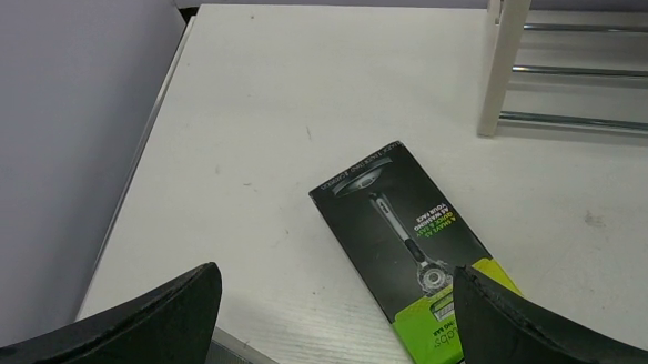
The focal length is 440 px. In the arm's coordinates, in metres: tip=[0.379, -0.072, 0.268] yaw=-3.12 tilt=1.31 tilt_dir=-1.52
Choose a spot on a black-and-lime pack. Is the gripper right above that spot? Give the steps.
Black-and-lime pack: at (405, 239)
Going straight down, the gripper lands at: (385, 362)
Gap right in the image ≈ 0.022 m
Gap up in the image ≈ 0.091 m
Image right, in the arm's axes = (cos(yaw), sin(yaw)) = (cos(-3.12), sin(-3.12)) = (-1.000, -0.022)
Image up, in the arm's axes = (-sin(yaw), cos(yaw)) = (0.022, -1.000)
Move = gap right × image right + gap up × image up = 0.022 × (-1.000, -0.022) + 0.091 × (0.022, -1.000) = (-0.020, -0.091) m
New position = tip + move = (0.379, -0.072) + (-0.020, -0.091) = (0.359, -0.163) m
Length of the move = √((-0.020)² + (-0.091)²) = 0.093 m
Lined up (within 0.02 m)? 0.093 ≥ 0.02, so no
